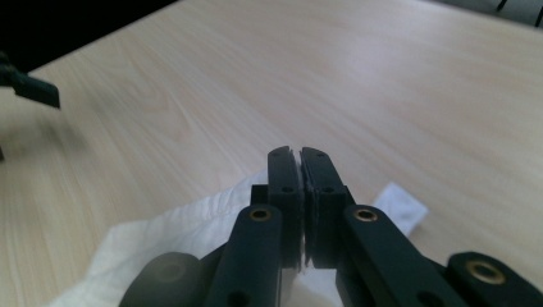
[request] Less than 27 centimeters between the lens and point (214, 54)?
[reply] No.
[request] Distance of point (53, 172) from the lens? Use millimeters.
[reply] 269 millimeters.
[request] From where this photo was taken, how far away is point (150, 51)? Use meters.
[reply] 0.379 meters.
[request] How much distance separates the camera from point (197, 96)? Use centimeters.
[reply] 30.5 centimeters.
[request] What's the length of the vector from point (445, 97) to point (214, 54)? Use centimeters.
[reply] 26.2 centimeters.
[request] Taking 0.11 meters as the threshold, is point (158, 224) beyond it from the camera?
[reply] Yes.
